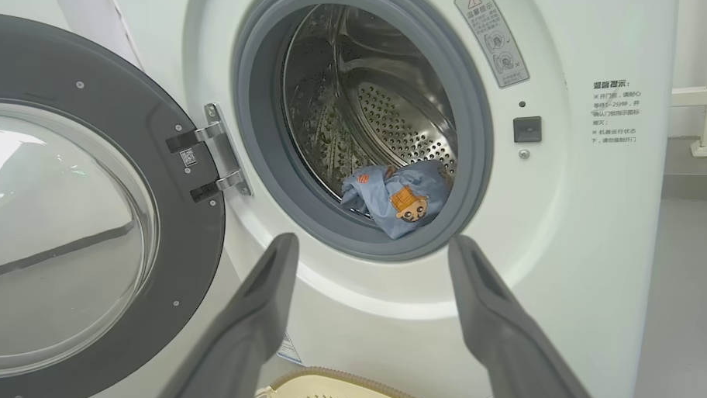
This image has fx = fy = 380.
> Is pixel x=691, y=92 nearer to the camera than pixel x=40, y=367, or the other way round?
pixel x=40, y=367
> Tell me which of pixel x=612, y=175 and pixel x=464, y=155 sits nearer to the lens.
pixel x=612, y=175
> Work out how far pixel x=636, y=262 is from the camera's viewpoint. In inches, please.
11.3 inches
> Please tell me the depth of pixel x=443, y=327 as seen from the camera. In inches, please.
17.4 inches
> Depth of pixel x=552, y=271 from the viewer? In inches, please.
13.1 inches
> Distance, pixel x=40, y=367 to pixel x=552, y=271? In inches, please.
21.5 inches
